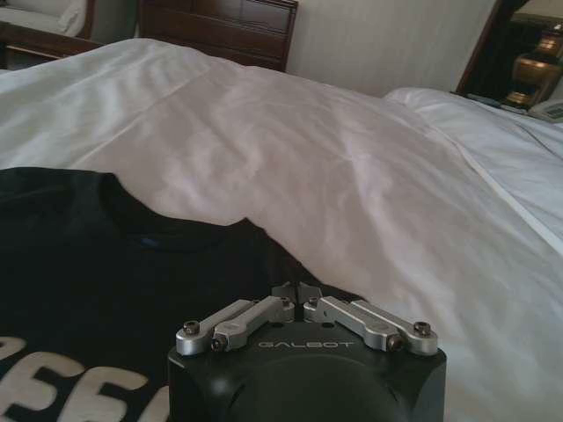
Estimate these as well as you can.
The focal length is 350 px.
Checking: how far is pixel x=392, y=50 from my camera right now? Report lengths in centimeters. 302.8 cm.
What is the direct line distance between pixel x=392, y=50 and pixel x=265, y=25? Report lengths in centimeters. 120.8 cm.
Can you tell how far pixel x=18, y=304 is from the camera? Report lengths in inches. 10.1 in.
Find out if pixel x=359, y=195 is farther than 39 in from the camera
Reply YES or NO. NO.
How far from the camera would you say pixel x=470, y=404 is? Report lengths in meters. 0.270 m.
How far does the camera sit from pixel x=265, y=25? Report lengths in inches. 100.5 in.
